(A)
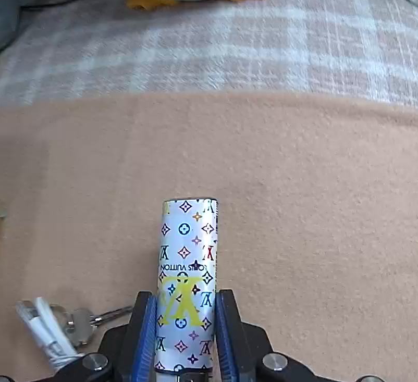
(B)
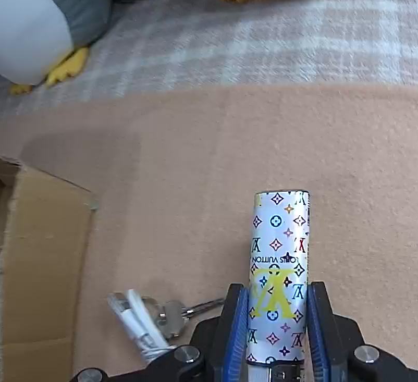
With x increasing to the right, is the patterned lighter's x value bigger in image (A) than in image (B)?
no
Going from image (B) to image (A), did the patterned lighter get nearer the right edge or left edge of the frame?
left edge
